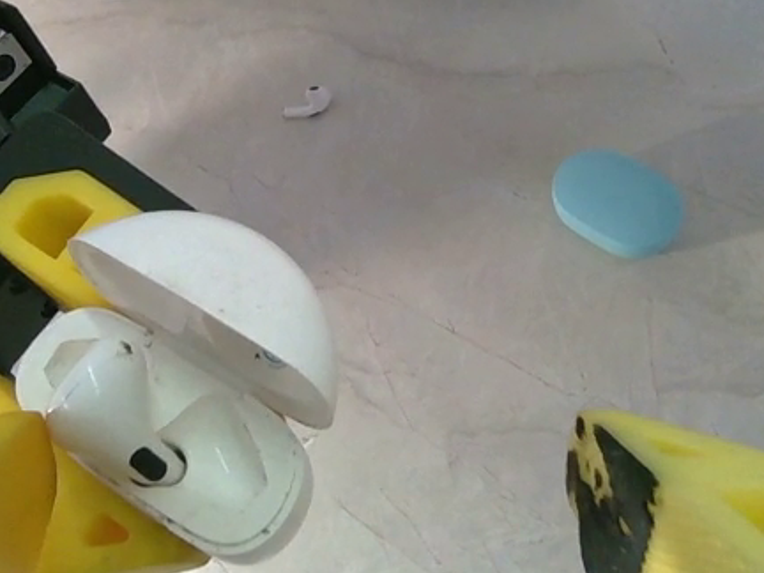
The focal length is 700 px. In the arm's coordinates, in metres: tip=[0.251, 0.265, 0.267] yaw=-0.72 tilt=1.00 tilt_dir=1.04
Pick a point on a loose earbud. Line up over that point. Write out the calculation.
Loose earbud: at (313, 105)
Where the gripper would land: (314, 450)
Offset right in the picture ~ -0.067 m
Offset up in the picture ~ 0.238 m
Picture right, in the arm's axes = (cos(yaw), sin(yaw)) = (cos(-0.72), sin(-0.72)) = (0.752, -0.659)
Picture up, in the arm's axes = (-sin(yaw), cos(yaw)) = (0.659, 0.752)
Move = offset right * picture right + offset up * picture up = -0.067 * (0.752, -0.659) + 0.238 * (0.659, 0.752) = (0.106, 0.223) m
Target = tip + move = (0.251, 0.265) + (0.106, 0.223) = (0.357, 0.488) m
Distance to move = sqrt(0.106**2 + 0.223**2) = 0.247 m
Lined up before the move (within 0.02 m)? 0.247 >= 0.02, so no
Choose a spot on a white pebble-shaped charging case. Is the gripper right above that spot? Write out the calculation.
White pebble-shaped charging case: at (211, 343)
Where the gripper would land: (314, 450)
Offset right in the picture ~ -0.014 m
Offset up in the picture ~ 0.014 m
Picture right, in the arm's axes = (cos(yaw), sin(yaw)) = (cos(-0.72), sin(-0.72)) = (0.752, -0.659)
Picture up, in the arm's axes = (-sin(yaw), cos(yaw)) = (0.659, 0.752)
Move = offset right * picture right + offset up * picture up = -0.014 * (0.752, -0.659) + 0.014 * (0.659, 0.752) = (-0.001, 0.020) m
Target = tip + move = (0.251, 0.265) + (-0.001, 0.020) = (0.250, 0.285) m
Distance to move = sqrt((-0.001)**2 + 0.020**2) = 0.02002 m
Lined up (within 0.02 m)? 0.02002 >= 0.02, so no
